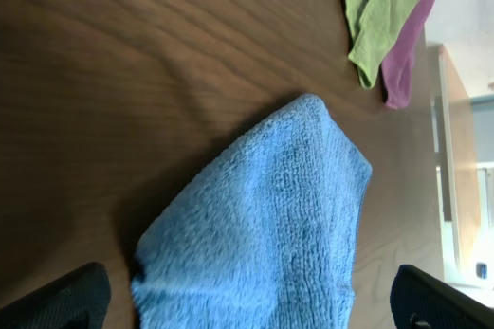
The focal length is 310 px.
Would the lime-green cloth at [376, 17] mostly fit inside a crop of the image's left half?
no

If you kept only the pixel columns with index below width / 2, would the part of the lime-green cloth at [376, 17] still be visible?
no

